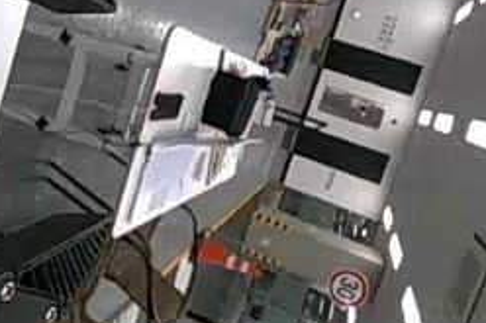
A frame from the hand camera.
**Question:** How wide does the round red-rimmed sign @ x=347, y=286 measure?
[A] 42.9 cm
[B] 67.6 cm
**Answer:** A

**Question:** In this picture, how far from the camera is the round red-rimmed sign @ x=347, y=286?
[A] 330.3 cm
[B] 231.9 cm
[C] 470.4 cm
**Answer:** C

